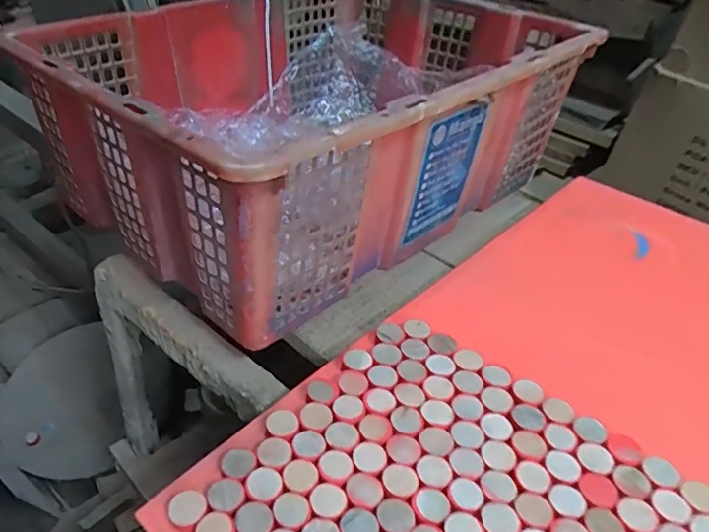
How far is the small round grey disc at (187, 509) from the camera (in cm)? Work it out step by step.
Edge pixels: (167, 509), (207, 509)
Actual size ≈ 2.4 cm
Size in the image = 207 − 167 = 40 px
Focal length ≈ 550 px
Depth = focal length × actual size / size in the image = 550 × 2.4 / 40 = 33.0 cm
